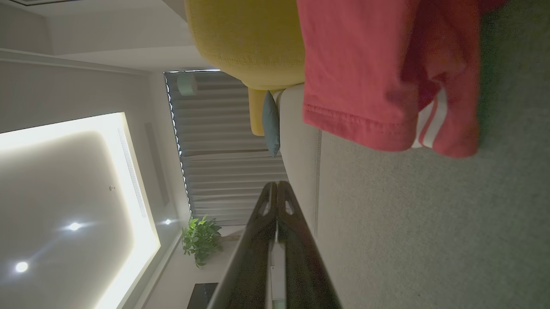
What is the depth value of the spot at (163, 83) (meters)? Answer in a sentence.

The z-distance from the camera to the spot at (163, 83) is 3.403 m.

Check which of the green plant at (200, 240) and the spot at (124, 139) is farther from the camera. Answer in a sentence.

When the green plant at (200, 240) and the spot at (124, 139) are compared by camera distance, the farther is the green plant at (200, 240).

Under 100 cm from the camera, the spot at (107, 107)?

Nope

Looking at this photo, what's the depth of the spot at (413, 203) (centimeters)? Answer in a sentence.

Along the camera's viewing axis, the spot at (413, 203) is 16.4 cm out.

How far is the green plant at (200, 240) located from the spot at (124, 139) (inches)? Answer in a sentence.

A straight line from the green plant at (200, 240) to the spot at (124, 139) would be 76.6 in long.

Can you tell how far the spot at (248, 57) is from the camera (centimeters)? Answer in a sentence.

Seen from the camera, the spot at (248, 57) lies at a depth of 50.5 cm.

